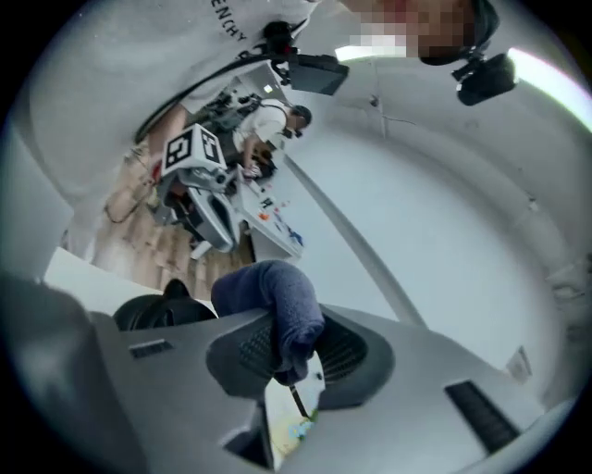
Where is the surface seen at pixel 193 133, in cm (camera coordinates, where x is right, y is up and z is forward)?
(-15.1, 14.7, 14.7)

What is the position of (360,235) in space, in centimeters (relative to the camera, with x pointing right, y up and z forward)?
(65.1, 0.1, 141.9)

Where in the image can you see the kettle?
(153, 313)

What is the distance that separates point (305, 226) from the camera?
75.57 inches

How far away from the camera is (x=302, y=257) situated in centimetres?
172.1

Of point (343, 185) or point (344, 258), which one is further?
point (343, 185)

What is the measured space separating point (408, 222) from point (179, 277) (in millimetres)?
2191

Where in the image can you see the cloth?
(273, 301)

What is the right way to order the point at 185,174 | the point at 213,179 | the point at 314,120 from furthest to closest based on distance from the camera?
the point at 314,120 → the point at 213,179 → the point at 185,174

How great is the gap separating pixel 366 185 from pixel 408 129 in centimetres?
139.6

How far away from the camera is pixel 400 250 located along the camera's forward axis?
3.783ft

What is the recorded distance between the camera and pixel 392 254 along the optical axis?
1.175 m

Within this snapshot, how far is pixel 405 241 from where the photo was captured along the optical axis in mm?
1170

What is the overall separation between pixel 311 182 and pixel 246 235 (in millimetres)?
1445

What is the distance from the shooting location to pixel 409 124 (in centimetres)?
154.0

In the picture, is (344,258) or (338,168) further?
(338,168)

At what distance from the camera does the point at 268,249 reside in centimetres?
201.1

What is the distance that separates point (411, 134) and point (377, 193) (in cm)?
139.1

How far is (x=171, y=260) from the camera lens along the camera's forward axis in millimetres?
940
